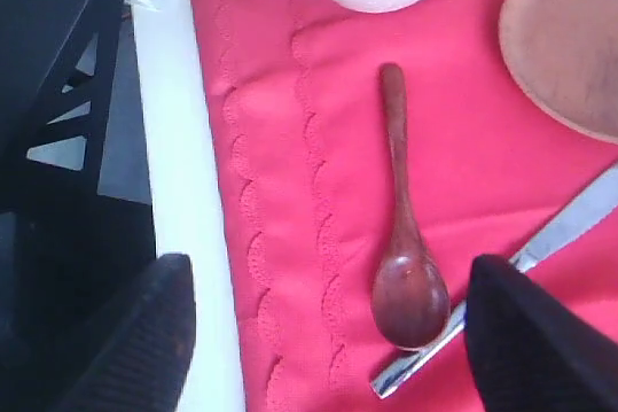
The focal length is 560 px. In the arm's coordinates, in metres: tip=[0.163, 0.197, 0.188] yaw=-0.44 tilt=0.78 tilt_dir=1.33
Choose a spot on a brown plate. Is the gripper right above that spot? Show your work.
Brown plate: at (599, 22)
Where the gripper would land: (392, 346)
Error right in the picture ≈ 0.137 m
Error up in the picture ≈ 0.198 m
Picture right, in the arm's axes = (cos(yaw), sin(yaw)) = (cos(-0.44), sin(-0.44)) = (0.905, -0.426)
Picture up, in the arm's axes = (-sin(yaw), cos(yaw)) = (0.426, 0.905)
Move = error right · picture right + error up · picture up = 0.137 · (0.905, -0.426) + 0.198 · (0.426, 0.905) = (0.208, 0.121) m
Goal = tip + move = (0.163, 0.197) + (0.208, 0.121) = (0.371, 0.318) m
Distance to move = √(0.208² + 0.121²) = 0.241 m
Lined up (within 0.02 m)? 0.241 ≥ 0.02, so no
